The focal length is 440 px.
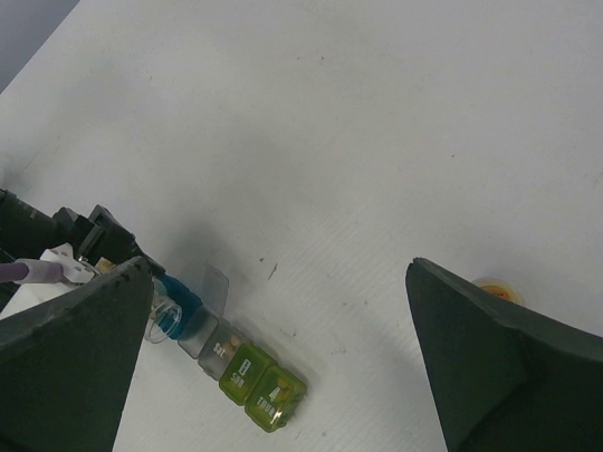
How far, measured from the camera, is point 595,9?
1.084ft

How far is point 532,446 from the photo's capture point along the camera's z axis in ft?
0.26

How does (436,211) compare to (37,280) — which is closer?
(37,280)

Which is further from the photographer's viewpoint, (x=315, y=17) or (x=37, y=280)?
(x=315, y=17)

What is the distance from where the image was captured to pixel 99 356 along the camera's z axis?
105 millimetres

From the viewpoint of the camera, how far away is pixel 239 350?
1.110 ft

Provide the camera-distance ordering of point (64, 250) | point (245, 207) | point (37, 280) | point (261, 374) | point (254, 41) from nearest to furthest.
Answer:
point (37, 280) → point (64, 250) → point (261, 374) → point (245, 207) → point (254, 41)

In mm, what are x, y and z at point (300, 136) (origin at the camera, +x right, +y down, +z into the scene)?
(-1, -84, 407)

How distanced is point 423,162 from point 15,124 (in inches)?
24.41

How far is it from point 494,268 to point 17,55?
84.5 cm

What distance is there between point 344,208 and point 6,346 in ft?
1.01

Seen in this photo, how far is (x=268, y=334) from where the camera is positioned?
35.9cm

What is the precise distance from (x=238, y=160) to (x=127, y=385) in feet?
1.06

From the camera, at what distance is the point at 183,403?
0.37 m

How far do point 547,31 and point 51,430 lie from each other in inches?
15.81

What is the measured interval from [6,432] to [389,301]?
11.06 inches

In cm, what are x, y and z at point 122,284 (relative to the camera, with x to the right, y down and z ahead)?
(-5.0, 1.6, 12.0)

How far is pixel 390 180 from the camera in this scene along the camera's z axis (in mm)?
356

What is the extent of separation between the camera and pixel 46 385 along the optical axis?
82 mm

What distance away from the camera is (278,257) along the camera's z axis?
1.236ft

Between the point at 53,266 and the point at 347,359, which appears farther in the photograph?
the point at 347,359

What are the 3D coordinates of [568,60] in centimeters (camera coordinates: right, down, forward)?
(20.0, -12.4, 32.7)

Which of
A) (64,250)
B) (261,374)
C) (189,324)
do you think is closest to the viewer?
(64,250)
